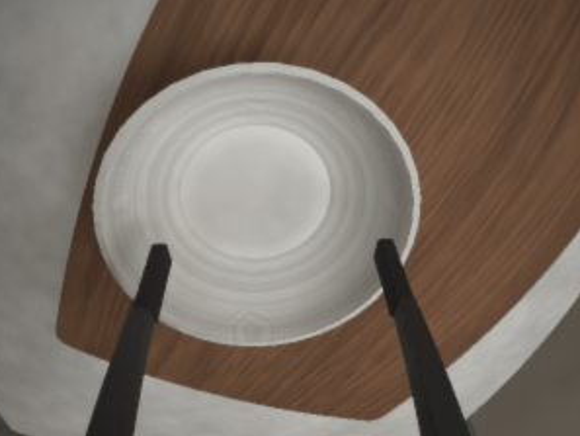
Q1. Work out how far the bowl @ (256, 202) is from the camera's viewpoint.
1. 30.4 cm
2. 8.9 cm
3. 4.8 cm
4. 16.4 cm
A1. 4. 16.4 cm

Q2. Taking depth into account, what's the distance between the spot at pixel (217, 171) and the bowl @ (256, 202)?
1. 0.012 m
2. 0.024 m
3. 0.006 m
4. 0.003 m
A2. 2. 0.024 m

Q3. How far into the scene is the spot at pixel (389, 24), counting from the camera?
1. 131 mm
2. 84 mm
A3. 1. 131 mm

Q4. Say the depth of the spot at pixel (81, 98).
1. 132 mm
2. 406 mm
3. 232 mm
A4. 1. 132 mm

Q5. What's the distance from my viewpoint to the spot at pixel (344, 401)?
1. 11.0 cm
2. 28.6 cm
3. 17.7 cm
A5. 2. 28.6 cm

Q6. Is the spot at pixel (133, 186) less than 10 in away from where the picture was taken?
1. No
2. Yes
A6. 2. Yes

